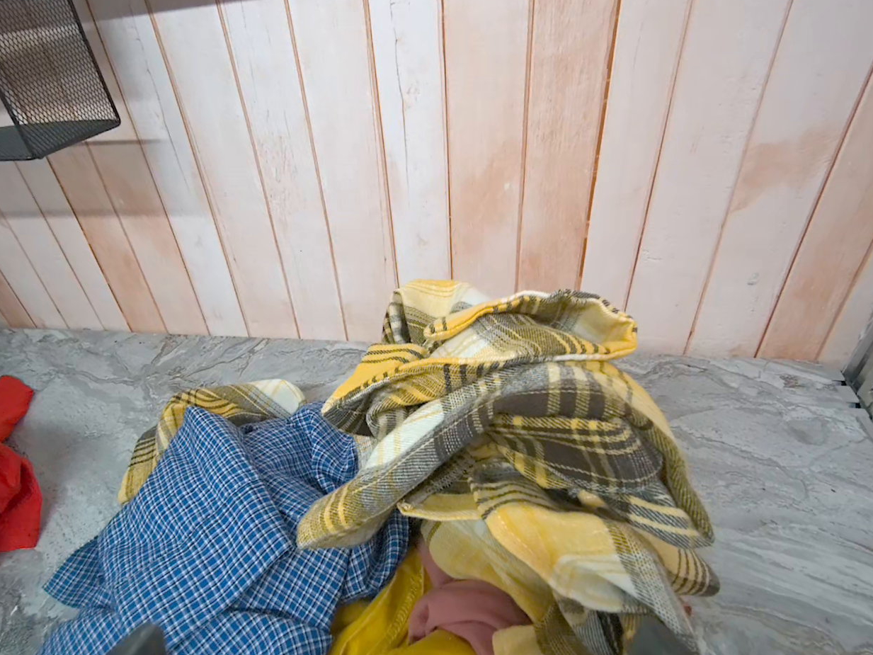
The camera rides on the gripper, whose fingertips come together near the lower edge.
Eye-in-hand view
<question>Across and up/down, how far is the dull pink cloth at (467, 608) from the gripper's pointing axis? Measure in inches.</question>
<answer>It's 1.5 inches right and 4.7 inches down.</answer>
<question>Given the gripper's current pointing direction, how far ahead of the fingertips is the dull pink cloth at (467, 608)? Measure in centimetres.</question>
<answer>Roughly 10.4 centimetres ahead of the tips.</answer>
